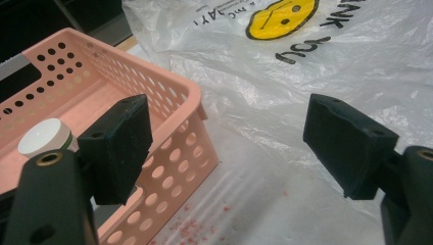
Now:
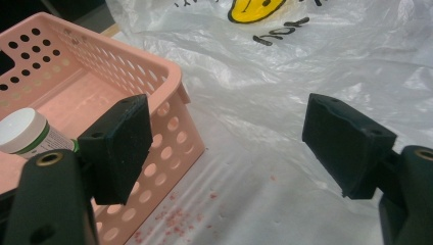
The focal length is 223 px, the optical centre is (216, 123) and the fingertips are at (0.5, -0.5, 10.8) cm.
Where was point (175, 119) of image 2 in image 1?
[192, 135]
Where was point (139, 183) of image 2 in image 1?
[156, 194]
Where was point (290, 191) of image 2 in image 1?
[302, 207]
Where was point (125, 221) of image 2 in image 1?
[142, 230]
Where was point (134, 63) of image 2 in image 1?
[154, 79]
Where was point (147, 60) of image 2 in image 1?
[165, 77]
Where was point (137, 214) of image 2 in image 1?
[153, 224]
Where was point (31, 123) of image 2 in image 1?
[57, 132]
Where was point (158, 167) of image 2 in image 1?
[175, 180]
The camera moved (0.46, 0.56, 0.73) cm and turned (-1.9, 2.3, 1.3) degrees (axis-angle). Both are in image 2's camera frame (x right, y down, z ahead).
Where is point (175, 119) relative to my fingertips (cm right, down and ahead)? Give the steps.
In image 1: (192, 135)
Lens distortion: small
With the camera's turn undone = (192, 135) rotated by (1.9, -2.3, -1.3) degrees = (183, 128)
Parallax in y = 128 − 119 = 9 px, too small to triangulate
Estimated depth ≈ 14.2 cm
Right of the camera = (x − centre x) × depth ÷ focal length = (175 − 216) × 14.2 ÷ 223 = -2.6 cm
Down from the camera = (y − centre y) × depth ÷ focal length = (119 − 123) × 14.2 ÷ 223 = -0.3 cm
From the fingertips = (right, down, depth) − fingertips = (-2.6, -0.3, 14.2) − (0.5, -0.5, 10.8) = (-3.1, 0.2, 3.4) cm
Between the fingers? no
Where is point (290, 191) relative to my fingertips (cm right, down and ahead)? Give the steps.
In image 1: (302, 207)
Lens distortion: small
With the camera's turn undone = (302, 207) rotated by (1.9, -2.3, -1.3) degrees = (293, 196)
Parallax in y = 196 − 191 = 5 px, too small to triangulate
Estimated depth ≈ 15.1 cm
Right of the camera = (x − centre x) × depth ÷ focal length = (290 − 216) × 15.1 ÷ 223 = 5.0 cm
Down from the camera = (y − centre y) × depth ÷ focal length = (191 − 123) × 15.1 ÷ 223 = 4.6 cm
From the fingertips = (right, down, depth) − fingertips = (5.0, 4.6, 15.1) − (0.5, -0.5, 10.8) = (4.5, 5.1, 4.3) cm
Between the fingers? no
